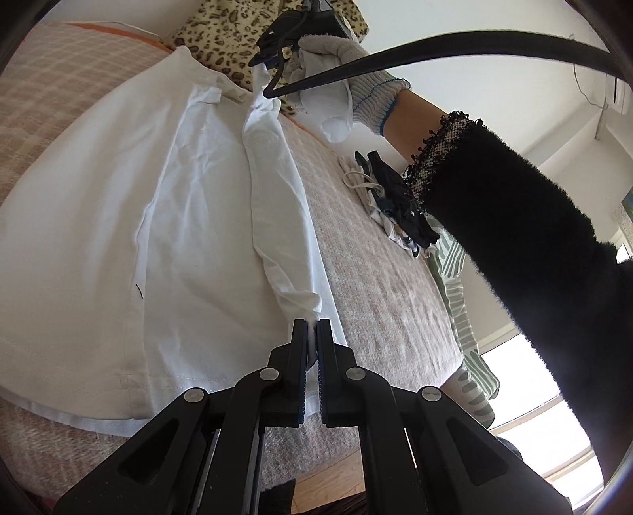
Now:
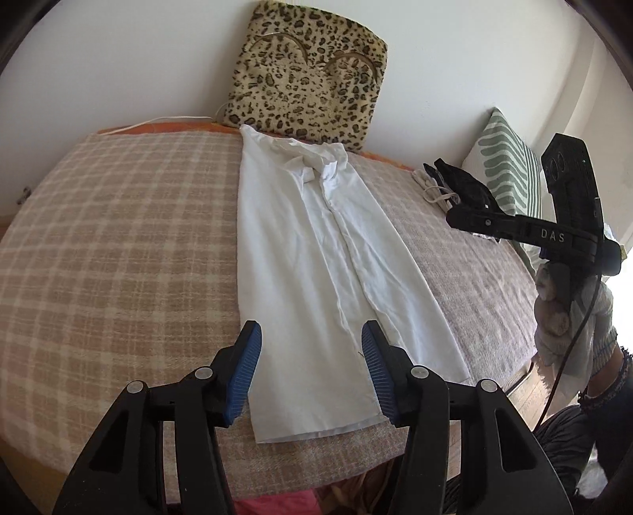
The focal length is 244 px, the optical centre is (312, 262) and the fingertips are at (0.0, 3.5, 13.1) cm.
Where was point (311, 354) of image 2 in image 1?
[65, 261]
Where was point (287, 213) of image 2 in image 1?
[158, 110]
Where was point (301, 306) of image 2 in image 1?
[95, 191]
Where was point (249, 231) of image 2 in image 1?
[103, 108]
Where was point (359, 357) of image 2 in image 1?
[134, 294]
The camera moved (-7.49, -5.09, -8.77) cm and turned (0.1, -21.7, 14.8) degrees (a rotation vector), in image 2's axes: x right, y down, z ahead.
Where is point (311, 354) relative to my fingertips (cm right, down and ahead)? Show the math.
In image 1: (65, 261)
Lens distortion: too large to triangulate
Depth by eye: about 18.9 cm
Right of the camera: about -0.1 cm
Down from the camera: about 7.5 cm
Offset = (right, down, depth) - fingertips = (-0.1, 7.5, 18.9) - (0.0, 3.5, 13.1) = (-0.1, 4.0, 5.8) cm
Between the fingers? no
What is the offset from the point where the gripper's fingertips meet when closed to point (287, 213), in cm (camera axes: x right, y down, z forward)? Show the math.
In image 1: (158, 110)
Lens distortion: too large to triangulate
Depth by eye: about 30.0 cm
Right of the camera = (x - centre x) * depth / focal length = (287 - 312) * 30.0 / 244 = -3.1 cm
Down from the camera = (y - centre y) * depth / focal length = (213 - 262) * 30.0 / 244 = -6.0 cm
Offset = (right, down, depth) - fingertips = (-3.1, -6.0, 30.0) - (0.0, 3.5, 13.1) = (-3.1, -9.5, 16.9) cm
Between the fingers? no
